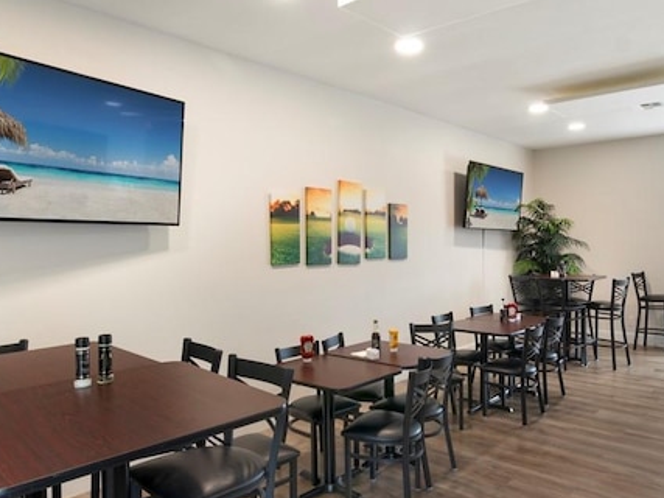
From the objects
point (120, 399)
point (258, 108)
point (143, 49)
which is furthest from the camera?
point (258, 108)

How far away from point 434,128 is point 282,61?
2.49 meters

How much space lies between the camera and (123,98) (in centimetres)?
327

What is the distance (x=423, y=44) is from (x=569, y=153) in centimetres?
504

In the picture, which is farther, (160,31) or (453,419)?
(453,419)

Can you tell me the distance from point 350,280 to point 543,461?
2.32 m

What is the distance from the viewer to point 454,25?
11.3 feet

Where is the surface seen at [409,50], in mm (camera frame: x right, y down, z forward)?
(592, -1494, 3892)

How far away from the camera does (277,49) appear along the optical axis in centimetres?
396

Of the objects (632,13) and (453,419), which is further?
(453,419)

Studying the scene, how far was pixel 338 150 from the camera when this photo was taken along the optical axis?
16.3 feet

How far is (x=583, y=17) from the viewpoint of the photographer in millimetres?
3295

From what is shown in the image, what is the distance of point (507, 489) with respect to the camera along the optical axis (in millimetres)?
3058

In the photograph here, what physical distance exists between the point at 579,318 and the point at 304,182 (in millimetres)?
4530

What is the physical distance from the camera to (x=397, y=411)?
3.20 meters

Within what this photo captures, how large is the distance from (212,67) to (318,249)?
1718 mm

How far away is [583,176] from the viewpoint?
7.68 meters

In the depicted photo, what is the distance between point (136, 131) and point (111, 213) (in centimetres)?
53

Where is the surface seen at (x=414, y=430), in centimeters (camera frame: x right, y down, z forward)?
(47, 101, 291)

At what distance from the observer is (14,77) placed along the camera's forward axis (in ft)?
9.32

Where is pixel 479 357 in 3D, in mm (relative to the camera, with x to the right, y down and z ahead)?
(1334, 971, 4611)

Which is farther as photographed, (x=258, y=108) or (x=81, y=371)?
(x=258, y=108)

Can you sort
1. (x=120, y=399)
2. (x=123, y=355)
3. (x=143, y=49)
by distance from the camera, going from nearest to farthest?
(x=120, y=399) → (x=123, y=355) → (x=143, y=49)
